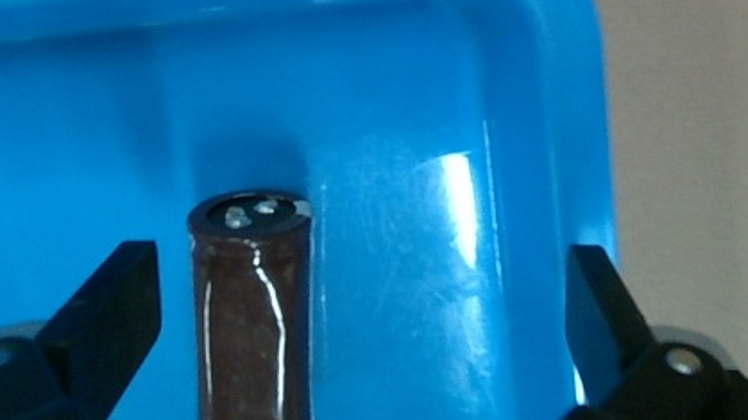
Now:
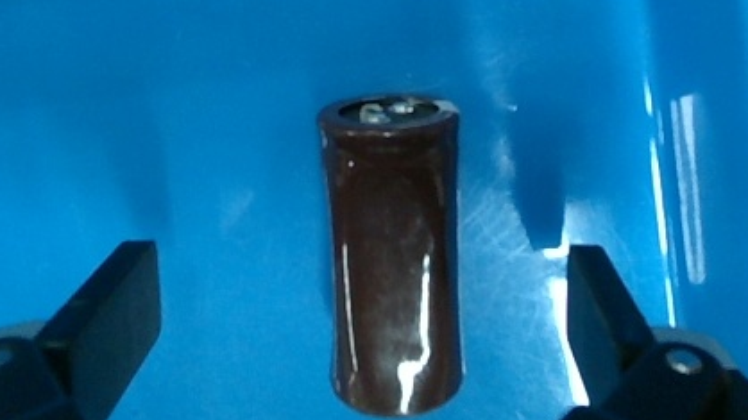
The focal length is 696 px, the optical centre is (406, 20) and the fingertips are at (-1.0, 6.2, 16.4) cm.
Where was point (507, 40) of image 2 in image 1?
[369, 138]
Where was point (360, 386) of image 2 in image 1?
out of view
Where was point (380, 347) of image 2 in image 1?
out of view
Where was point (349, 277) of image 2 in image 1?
[210, 359]
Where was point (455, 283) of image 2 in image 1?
[304, 362]
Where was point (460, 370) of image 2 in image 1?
out of view
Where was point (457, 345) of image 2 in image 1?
[307, 414]
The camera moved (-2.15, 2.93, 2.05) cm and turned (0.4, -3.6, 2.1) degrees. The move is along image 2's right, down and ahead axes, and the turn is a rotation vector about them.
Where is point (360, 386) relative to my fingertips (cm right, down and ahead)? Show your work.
In image 1: out of view, so can't triangulate
Estimated depth ≈ 14.7 cm
Right of the camera = (x − centre x) × depth / focal length = (360 − 406) × 14.7 / 696 = -1.0 cm
Down from the camera = (y − centre y) × depth / focal length = (386 − 20) × 14.7 / 696 = 7.7 cm
From the fingertips = (right, down, depth) − fingertips = (-1.0, 7.7, 14.7) − (-1.0, 6.2, 16.4) = (0.0, 1.5, -1.7) cm
Between the fingers? maybe
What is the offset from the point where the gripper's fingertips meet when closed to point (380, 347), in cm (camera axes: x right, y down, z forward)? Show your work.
In image 1: out of view, so can't triangulate
Estimated depth ≈ 14.5 cm
Right of the camera = (x − centre x) × depth / focal length = (380 − 406) × 14.5 / 696 = -0.5 cm
Down from the camera = (y − centre y) × depth / focal length = (347 − 20) × 14.5 / 696 = 6.8 cm
From the fingertips = (right, down, depth) − fingertips = (-0.5, 6.8, 14.5) − (-1.0, 6.2, 16.4) = (0.5, 0.6, -1.9) cm
Between the fingers? yes
